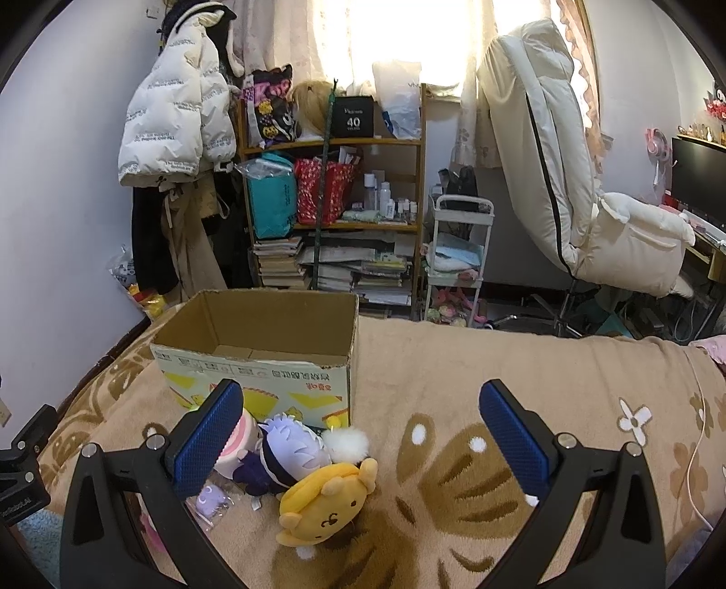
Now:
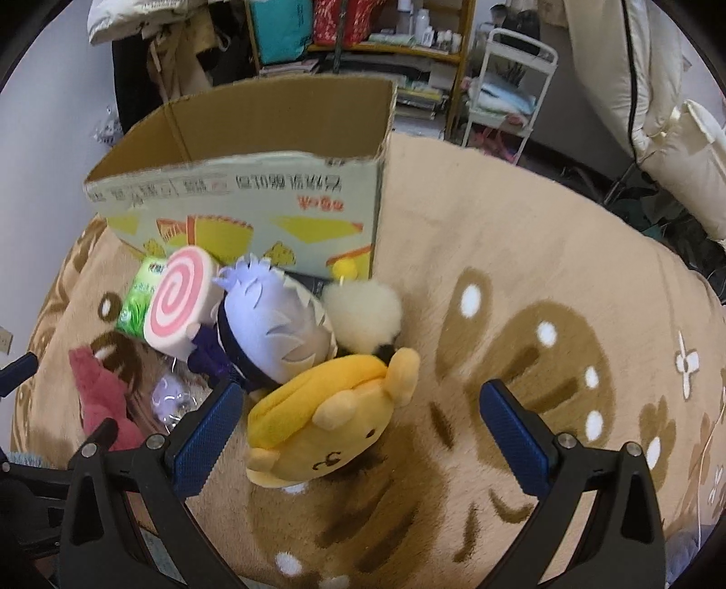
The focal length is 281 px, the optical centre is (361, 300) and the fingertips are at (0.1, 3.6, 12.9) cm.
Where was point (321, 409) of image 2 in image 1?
[325, 485]
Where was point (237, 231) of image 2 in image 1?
[268, 398]
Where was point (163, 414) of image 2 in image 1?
[207, 509]
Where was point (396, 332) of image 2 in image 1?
[367, 454]
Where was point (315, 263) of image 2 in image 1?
[315, 419]
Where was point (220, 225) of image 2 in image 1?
[257, 394]
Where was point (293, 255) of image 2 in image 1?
[302, 414]
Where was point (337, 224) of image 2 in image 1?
[327, 397]
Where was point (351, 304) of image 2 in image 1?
[339, 439]
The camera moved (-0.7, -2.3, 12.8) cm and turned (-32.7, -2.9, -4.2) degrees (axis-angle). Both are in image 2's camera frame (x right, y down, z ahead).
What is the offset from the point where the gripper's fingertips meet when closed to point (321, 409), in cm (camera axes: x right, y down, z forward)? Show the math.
Same point in image 1: (325, 485)
Lens distortion: too large to triangulate
Depth by eye ≈ 10.7 cm
Right of the camera ≈ -1.6 cm
Down from the camera ≈ 4.4 cm
Offset = (right, down, depth) − fingertips = (-1.6, 4.4, 10.7) − (0.1, 3.6, 12.9) = (-1.7, 0.8, -2.2) cm
Between the fingers? yes
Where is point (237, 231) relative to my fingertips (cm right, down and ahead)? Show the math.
Same point in image 1: (268, 398)
Lens distortion: small
With the camera's turn undone = (268, 398) rotated by (32.7, 2.9, 4.2) degrees = (285, 226)
Disparity in x = 285 − 237 = 48 px
Pixels from centre = 285 − 361 = -76 px
Depth = (focal length × move right − pixels from centre × move ahead) / disparity = (281 × (-0.7) − (-76) × 12.8) / 48 = (-196.7 − (-972.8)) / 48 = 776.1 / 48 = 16.2 cm
Right of the camera ≈ -7.9 cm
Down from the camera ≈ -4.4 cm
Offset = (right, down, depth) − fingertips = (-7.9, -4.4, 16.2) − (0.1, 3.6, 12.9) = (-8.0, -8.0, 3.3) cm
Between the fingers? no
